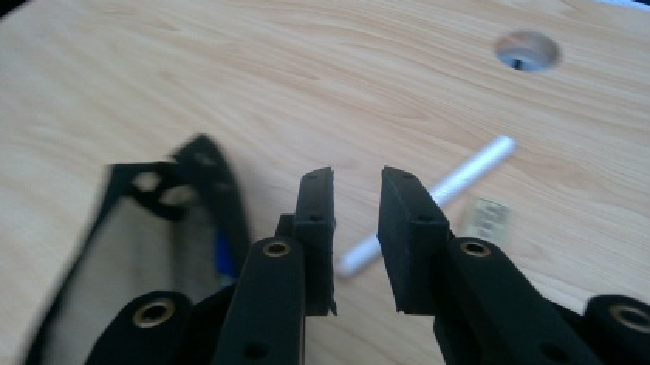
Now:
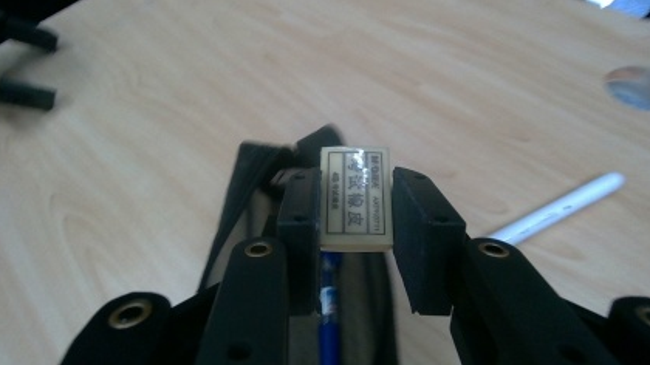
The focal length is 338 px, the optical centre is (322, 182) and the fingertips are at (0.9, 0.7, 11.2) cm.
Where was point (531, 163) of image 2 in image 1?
[429, 139]
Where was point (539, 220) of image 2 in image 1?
[440, 195]
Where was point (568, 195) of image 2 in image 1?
[465, 166]
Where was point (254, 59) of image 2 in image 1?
[150, 79]
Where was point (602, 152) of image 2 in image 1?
[495, 118]
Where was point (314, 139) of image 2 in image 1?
[191, 150]
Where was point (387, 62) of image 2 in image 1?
[284, 62]
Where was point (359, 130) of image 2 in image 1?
[259, 135]
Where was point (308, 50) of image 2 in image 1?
[206, 62]
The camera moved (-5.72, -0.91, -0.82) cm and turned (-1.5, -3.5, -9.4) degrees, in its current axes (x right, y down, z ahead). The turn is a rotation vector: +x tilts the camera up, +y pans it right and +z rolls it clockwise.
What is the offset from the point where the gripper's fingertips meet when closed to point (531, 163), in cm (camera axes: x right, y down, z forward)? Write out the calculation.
Same point in image 1: (429, 139)
Lens distortion: small
Corrected for the turn = (429, 139) rotated by (1.5, 3.5, 9.4) degrees = (459, 149)
Parallax in x = 459 − 531 = -72 px
Pixels from centre = 459 − 322 = 137 px
Depth = (focal length × move right − pixels from centre × move ahead) ÷ parallax = (338 × (-5.72) − 137 × (-0.82)) ÷ (-72) = (-1933.36 − (-112.34)) ÷ (-72) = -1821.02 ÷ (-72) = 25.3 cm
Right of the camera ≈ 15.8 cm
Down from the camera ≈ -1.4 cm
From the fingertips = (right, down, depth) − fingertips = (15.8, -1.4, 25.3) − (0.9, 0.7, 11.2) = (14.9, -2.1, 14.1) cm
Would closing now pinch that exact spot? no
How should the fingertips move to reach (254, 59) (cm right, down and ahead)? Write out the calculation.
Same point in image 1: (150, 79)
Lens distortion: small
Corrected for the turn = (150, 79) rotated by (1.5, 3.5, 9.4) degrees = (193, 48)
Parallax in x = 193 − 254 = -61 px
Pixels from centre = 193 − 322 = -129 px
Depth = (focal length × move right − pixels from centre × move ahead) ÷ parallax = (338 × (-5.72) − (-129) × (-0.82)) ÷ (-61) = (-1933.36 − 105.78) ÷ (-61) = -2039.14 ÷ (-61) = 33.4 cm
Right of the camera = (x − centre x) × depth ÷ focal length = (254 − 322) × 33.4 ÷ 338 = -6.7 cm
Down from the camera = (y − centre y) × depth ÷ focal length = (59 − 182) × 33.4 ÷ 338 = -12.2 cm
From the fingertips = (right, down, depth) − fingertips = (-6.7, -12.2, 33.4) − (0.9, 0.7, 11.2) = (-7.6, -12.9, 22.2) cm
Would closing now pinch that exact spot? no
